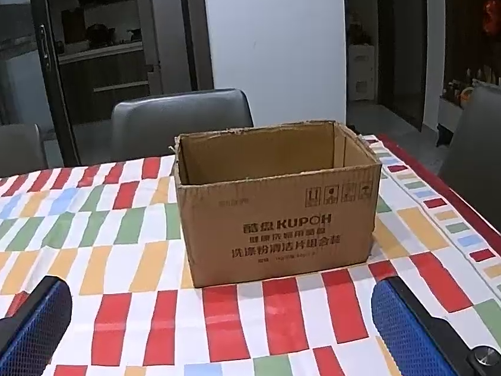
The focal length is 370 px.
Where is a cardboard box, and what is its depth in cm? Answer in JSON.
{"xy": [276, 201], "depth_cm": 39.6}
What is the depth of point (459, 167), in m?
0.860
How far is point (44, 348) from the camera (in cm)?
9.1
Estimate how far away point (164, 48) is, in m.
1.686
